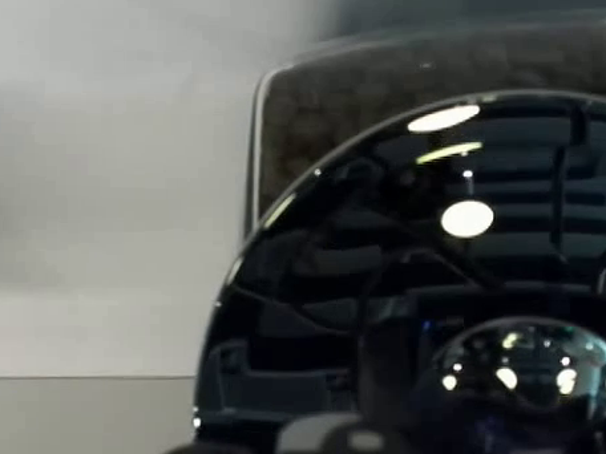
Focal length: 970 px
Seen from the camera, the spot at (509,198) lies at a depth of 19 cm.
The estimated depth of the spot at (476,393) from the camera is 18 cm.
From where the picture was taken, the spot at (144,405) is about 44 cm away.
